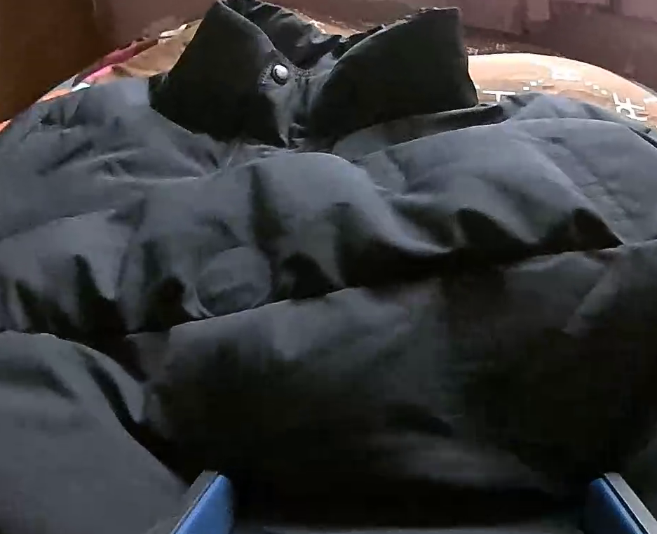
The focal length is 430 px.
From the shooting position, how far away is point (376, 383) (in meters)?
0.103

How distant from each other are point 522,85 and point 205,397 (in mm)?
335

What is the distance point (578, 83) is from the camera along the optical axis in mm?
298

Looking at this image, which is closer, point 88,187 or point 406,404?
point 406,404

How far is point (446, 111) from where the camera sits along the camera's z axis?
23.6 centimetres

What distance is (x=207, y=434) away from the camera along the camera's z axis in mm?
111

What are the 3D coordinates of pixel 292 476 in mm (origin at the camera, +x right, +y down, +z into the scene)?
(-11, 54, 103)

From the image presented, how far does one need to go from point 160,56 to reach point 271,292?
67.8cm

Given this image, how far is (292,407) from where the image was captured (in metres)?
0.105

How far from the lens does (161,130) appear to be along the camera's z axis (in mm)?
267

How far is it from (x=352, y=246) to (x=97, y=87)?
32.3 centimetres

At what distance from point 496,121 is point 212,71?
200 millimetres

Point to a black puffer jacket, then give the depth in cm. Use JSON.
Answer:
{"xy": [389, 259], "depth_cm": 12.3}

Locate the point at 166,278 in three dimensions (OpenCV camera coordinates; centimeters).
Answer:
(-5.3, 0.2, 13.5)

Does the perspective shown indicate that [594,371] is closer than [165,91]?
Yes

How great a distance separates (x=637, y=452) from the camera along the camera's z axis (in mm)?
84

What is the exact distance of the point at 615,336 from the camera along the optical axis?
95mm

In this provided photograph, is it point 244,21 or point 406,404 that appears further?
point 244,21
